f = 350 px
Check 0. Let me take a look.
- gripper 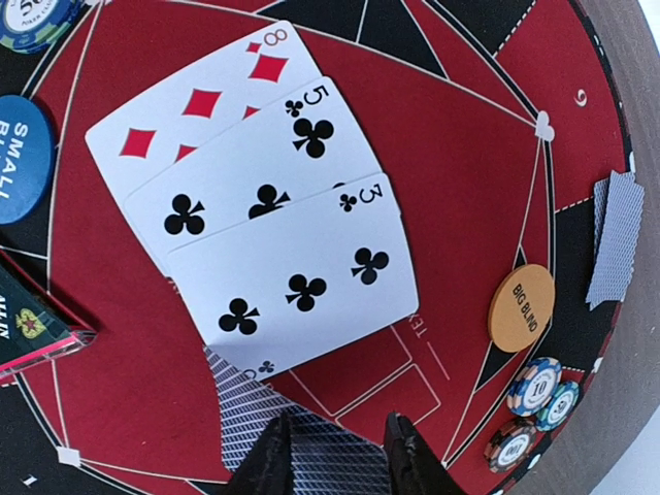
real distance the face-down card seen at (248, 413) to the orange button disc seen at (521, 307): 5.5 in
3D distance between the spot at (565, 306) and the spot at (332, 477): 6.8 in
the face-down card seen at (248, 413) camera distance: 4.3 in
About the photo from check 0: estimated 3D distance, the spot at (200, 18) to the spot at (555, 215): 7.4 in
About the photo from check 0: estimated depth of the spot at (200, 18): 4.0 in
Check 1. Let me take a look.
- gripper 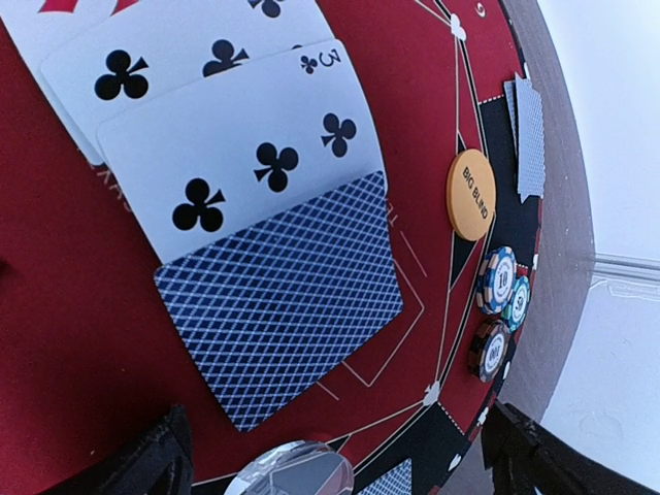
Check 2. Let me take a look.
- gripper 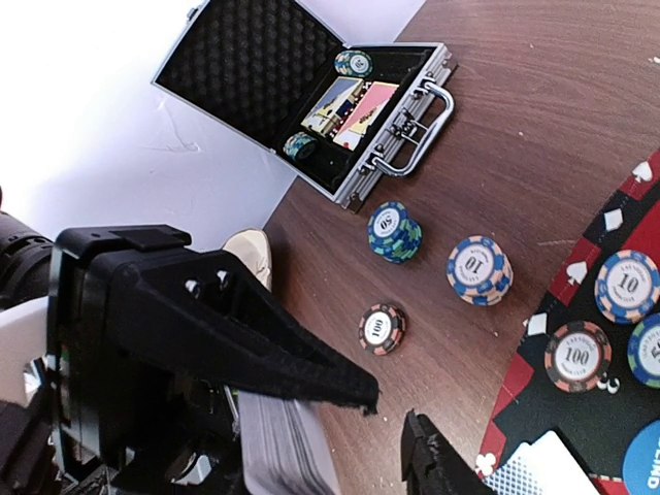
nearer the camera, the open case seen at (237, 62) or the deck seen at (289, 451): the deck
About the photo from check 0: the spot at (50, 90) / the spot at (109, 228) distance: 2.3 in
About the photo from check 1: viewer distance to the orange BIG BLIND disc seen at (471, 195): 6.7 in
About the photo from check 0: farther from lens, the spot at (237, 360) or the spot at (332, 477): the spot at (237, 360)
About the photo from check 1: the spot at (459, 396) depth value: 7.8 in
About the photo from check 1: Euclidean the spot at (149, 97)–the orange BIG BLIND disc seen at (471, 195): 6.0 in
